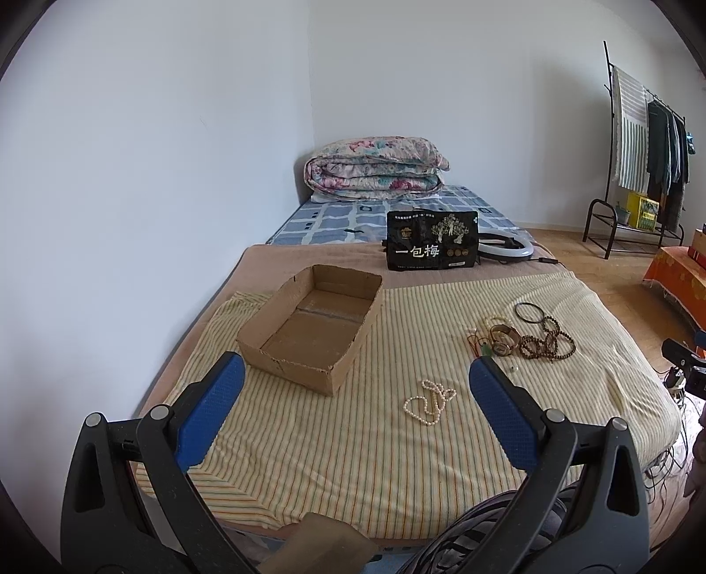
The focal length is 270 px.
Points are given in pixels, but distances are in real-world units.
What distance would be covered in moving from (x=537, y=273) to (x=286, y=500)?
2.463 feet

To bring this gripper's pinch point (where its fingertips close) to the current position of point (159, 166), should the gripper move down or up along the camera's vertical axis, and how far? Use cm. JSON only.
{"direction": "up", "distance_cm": 25.3}

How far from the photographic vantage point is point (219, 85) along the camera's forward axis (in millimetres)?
543

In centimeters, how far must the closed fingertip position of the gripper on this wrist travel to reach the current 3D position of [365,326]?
30.3

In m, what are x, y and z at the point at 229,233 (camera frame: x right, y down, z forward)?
(-0.353, -0.128, 0.711)

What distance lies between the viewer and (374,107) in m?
1.534

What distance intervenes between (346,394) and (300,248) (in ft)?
1.792

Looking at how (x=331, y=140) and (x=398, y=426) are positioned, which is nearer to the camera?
(x=398, y=426)

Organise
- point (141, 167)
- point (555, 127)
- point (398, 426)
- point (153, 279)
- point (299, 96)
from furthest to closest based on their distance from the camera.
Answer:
point (555, 127)
point (299, 96)
point (153, 279)
point (141, 167)
point (398, 426)

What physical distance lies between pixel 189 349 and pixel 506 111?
2168 mm

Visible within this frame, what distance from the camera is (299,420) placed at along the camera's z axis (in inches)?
13.09

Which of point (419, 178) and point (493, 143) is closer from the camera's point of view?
point (419, 178)

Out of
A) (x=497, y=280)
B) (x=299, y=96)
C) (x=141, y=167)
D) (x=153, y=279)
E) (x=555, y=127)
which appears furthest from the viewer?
(x=555, y=127)

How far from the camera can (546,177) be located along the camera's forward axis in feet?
5.352

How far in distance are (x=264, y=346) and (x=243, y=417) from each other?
0.143 m

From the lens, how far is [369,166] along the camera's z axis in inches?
51.31

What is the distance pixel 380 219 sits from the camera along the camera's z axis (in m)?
1.071

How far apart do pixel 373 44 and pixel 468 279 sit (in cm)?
169.1

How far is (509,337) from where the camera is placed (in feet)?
1.427

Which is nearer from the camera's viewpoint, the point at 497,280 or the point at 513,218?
the point at 497,280

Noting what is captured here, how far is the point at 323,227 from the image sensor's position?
1.047m

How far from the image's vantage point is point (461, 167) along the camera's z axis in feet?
5.557

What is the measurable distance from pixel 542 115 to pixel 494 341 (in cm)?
202.6

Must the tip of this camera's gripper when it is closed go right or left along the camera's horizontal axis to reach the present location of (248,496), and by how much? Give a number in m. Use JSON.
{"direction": "left", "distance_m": 0.123}

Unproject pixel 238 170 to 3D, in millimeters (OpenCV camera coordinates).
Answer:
(-353, -329, 730)

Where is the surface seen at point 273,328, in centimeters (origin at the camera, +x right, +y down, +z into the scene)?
(-14.8, 9.1, 47.8)

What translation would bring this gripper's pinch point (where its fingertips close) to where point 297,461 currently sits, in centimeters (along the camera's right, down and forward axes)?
(-7.0, 19.0, 14.4)
